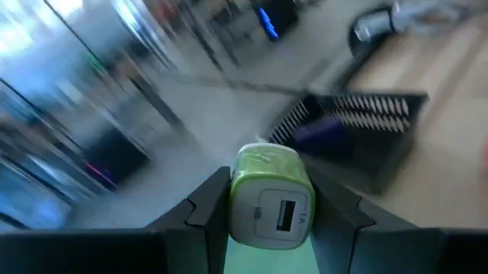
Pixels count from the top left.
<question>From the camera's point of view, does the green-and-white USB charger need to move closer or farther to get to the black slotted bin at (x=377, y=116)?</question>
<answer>farther</answer>
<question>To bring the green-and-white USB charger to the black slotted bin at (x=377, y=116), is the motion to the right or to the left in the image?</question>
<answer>right</answer>
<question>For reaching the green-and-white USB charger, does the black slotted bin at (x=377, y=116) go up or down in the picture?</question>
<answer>down</answer>
